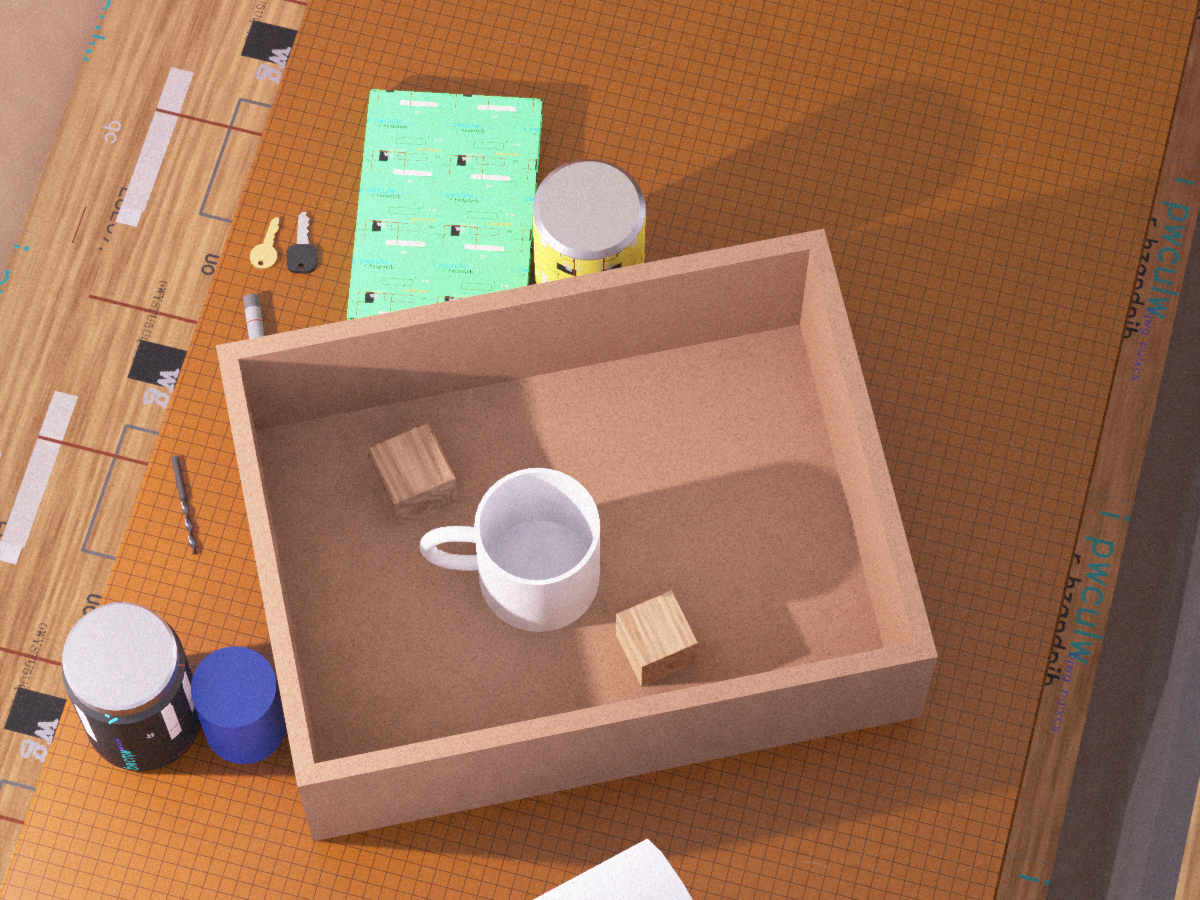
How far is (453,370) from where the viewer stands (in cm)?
222.0

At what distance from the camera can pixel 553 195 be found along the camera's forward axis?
218.9cm

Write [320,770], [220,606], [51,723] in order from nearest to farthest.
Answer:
[320,770] < [220,606] < [51,723]

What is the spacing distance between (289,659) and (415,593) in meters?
0.161

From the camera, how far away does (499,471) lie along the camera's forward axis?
2.229 meters

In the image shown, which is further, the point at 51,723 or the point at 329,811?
the point at 51,723

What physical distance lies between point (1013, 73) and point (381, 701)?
0.635 metres

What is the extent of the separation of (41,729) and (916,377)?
933 millimetres

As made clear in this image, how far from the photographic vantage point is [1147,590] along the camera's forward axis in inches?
97.43

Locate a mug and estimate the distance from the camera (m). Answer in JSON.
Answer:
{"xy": [530, 549], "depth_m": 2.204}

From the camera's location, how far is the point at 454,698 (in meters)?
2.168

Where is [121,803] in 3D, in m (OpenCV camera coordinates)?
(-0.307, 0.227, 2.144)

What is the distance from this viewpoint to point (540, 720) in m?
2.040

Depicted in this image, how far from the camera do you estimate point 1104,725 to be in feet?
8.455

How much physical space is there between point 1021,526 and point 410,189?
475mm

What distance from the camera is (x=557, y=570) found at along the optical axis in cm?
219.8

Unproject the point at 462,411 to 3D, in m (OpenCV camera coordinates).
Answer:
(-0.092, -0.026, 2.246)

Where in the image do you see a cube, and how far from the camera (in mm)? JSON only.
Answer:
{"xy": [656, 638], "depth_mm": 2142}

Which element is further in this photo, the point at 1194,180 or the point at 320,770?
the point at 1194,180
